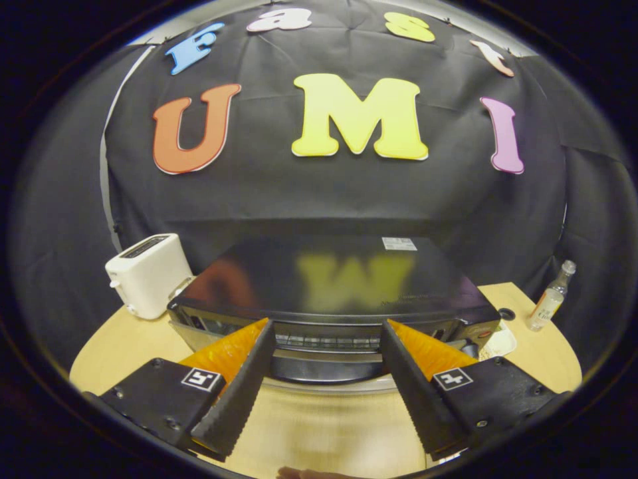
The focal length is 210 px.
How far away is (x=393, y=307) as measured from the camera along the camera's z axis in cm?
16.8

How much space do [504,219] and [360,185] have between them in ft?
1.611

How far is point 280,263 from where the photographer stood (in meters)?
0.258

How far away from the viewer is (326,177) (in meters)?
0.501

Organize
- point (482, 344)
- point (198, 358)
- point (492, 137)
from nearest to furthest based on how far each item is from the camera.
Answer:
point (198, 358) → point (482, 344) → point (492, 137)

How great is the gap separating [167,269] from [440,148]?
30.57 inches

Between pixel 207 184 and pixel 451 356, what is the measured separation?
619mm

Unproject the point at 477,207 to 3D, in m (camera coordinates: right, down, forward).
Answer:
(0.456, -0.108, 0.487)

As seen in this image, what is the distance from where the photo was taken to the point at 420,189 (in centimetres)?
49.2

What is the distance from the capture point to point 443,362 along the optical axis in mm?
74

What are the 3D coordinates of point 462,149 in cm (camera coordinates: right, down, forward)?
(38.8, -28.8, 43.7)

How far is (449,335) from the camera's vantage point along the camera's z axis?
14.8 cm

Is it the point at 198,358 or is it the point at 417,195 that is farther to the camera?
the point at 417,195

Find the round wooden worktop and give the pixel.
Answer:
(324, 426)

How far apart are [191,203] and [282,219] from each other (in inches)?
11.06

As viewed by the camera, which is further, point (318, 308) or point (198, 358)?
point (318, 308)

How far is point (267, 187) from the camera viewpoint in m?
0.512

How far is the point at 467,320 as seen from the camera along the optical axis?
0.450 ft
